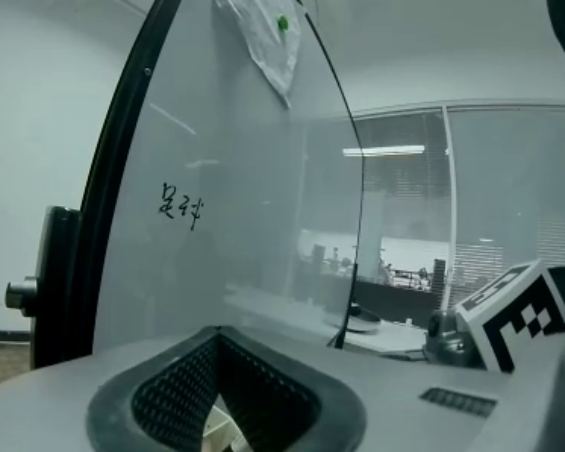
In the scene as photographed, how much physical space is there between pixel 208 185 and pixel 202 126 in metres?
0.056

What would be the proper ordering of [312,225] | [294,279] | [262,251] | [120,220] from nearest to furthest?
[120,220], [262,251], [294,279], [312,225]

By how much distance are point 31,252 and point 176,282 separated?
1.979m

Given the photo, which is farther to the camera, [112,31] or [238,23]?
[112,31]

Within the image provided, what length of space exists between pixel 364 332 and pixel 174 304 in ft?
4.021

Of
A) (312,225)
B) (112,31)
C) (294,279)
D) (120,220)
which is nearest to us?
(120,220)

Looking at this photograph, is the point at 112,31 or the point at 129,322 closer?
the point at 129,322

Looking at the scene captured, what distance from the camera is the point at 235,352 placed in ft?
0.278

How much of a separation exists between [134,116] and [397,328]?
62.67 inches

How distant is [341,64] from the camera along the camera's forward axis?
2.211m

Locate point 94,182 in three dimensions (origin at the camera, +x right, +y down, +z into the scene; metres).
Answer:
(-0.113, -0.026, 0.107)

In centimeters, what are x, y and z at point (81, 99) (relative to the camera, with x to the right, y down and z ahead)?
(-160.5, -107.7, 125.0)

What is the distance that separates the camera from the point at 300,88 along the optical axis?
40.0cm

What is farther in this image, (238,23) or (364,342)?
(364,342)

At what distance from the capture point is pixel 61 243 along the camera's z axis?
0.281 feet

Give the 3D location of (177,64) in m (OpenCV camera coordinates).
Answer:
(-0.081, -0.138, 0.153)

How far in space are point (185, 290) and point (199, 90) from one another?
0.185m

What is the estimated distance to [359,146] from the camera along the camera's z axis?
1.157 m

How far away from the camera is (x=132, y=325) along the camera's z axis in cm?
13.8

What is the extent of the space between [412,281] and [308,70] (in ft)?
6.705

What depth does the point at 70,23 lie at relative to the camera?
98.2cm

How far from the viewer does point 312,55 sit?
47.2 cm

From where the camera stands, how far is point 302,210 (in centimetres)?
43.4
